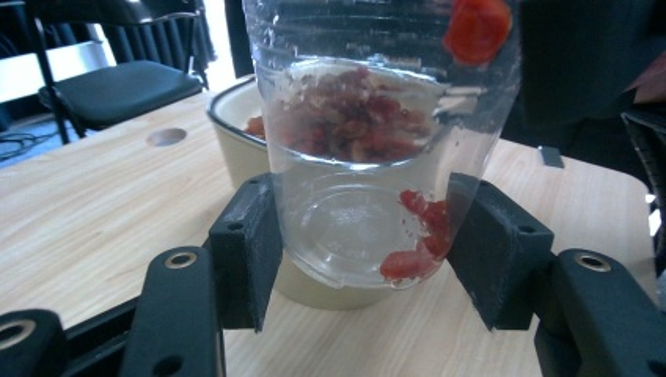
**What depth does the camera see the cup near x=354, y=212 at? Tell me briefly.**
Close to 3.1 inches.

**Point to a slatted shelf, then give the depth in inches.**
I don't see the slatted shelf anywhere in the frame.

